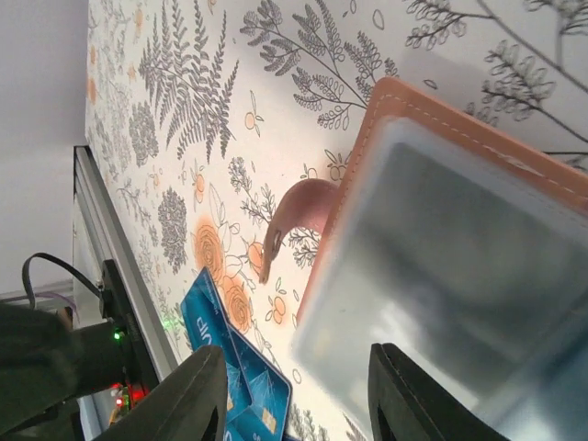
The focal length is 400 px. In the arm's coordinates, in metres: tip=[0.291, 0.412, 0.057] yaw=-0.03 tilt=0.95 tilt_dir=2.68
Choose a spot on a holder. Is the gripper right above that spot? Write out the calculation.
Holder: pixel (492, 152)
Spot straight below the gripper: (402, 328)
Gap right in the image: about 0.026 m
Gap up in the image: about 0.050 m
Image right, in the arm's axes = (cos(yaw), sin(yaw)) = (cos(-0.03), sin(-0.03)) = (1.000, -0.030)
Image up, in the arm's axes = (-sin(yaw), cos(yaw)) = (0.030, 1.000)
Move = gap right * image right + gap up * image up = 0.026 * (1.000, -0.030) + 0.050 * (0.030, 1.000) = (0.028, 0.049) m
New position = tip + move = (0.291, 0.412) + (0.028, 0.049) = (0.319, 0.461) m
Distance to move = sqrt(0.028^2 + 0.049^2) = 0.056 m
Lined up (within 0.02 m)? 0.056 >= 0.02, so no
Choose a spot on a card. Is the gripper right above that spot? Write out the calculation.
Card: pixel (259, 379)
Spot straight below the gripper: (402, 328)
Gap right in the image: about -0.092 m
Gap up in the image: about -0.055 m
Image right, in the arm's axes = (cos(yaw), sin(yaw)) = (cos(-0.03), sin(-0.03)) = (1.000, -0.030)
Image up, in the arm's axes = (-sin(yaw), cos(yaw)) = (0.030, 1.000)
Move = gap right * image right + gap up * image up = -0.092 * (1.000, -0.030) + (-0.055) * (0.030, 1.000) = (-0.094, -0.052) m
New position = tip + move = (0.291, 0.412) + (-0.094, -0.052) = (0.197, 0.360) m
Distance to move = sqrt((-0.094)^2 + (-0.052)^2) = 0.107 m
Lined up (within 0.02 m)? 0.107 >= 0.02, so no
